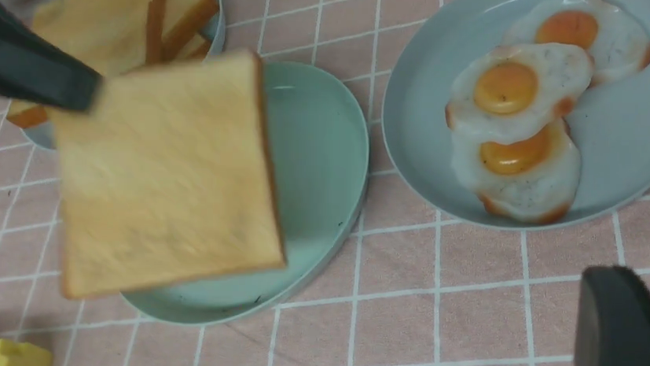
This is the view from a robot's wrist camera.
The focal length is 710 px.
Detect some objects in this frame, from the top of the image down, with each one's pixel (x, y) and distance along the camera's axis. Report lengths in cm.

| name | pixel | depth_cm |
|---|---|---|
| fried egg | [508, 94] | 40.7 |
| light green plate | [317, 134] | 46.6 |
| fried egg | [535, 179] | 38.8 |

